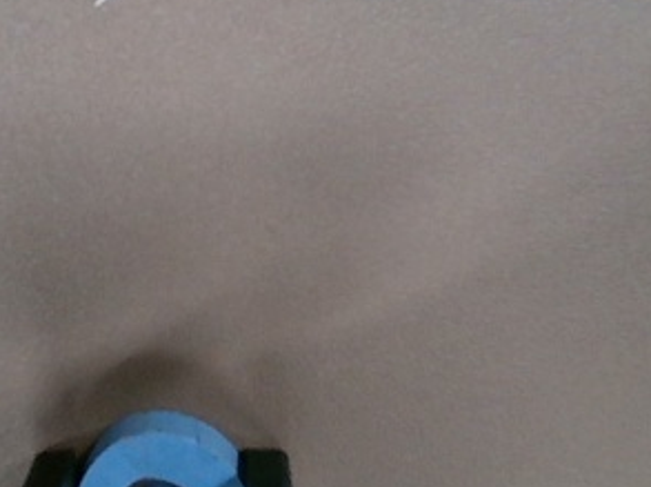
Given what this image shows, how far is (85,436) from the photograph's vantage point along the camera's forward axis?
154 mm

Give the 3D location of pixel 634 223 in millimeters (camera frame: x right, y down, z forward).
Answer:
(52, -4, 155)

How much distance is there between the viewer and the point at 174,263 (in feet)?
0.484

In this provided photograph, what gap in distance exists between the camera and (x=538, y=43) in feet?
0.476

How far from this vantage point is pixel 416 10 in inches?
5.56

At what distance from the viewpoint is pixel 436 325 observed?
0.511 feet

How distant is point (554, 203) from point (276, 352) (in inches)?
2.13

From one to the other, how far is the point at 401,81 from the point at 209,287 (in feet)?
0.157

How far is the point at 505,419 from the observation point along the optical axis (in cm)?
16.2

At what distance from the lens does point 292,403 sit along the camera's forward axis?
15.7 cm

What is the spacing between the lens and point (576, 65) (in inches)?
5.78

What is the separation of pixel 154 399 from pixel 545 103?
3.33 inches

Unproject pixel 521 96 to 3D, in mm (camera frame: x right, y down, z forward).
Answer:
(32, -25, 147)

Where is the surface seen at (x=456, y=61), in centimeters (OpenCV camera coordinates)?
(2.1, -3.0, 14.4)

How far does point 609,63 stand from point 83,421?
0.361ft

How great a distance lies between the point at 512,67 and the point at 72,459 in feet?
0.336

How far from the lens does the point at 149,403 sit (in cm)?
15.4

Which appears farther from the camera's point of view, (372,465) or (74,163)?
(372,465)

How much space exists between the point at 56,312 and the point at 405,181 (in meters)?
0.065
